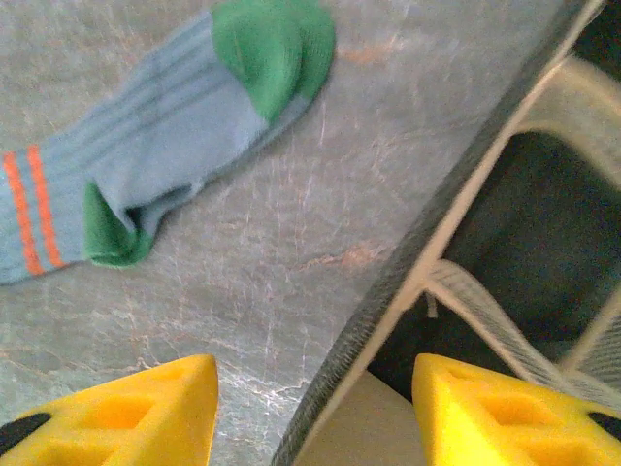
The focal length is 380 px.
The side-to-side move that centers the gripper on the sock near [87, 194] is 0.135 meters to the left.
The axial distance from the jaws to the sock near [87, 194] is 0.141 meters.
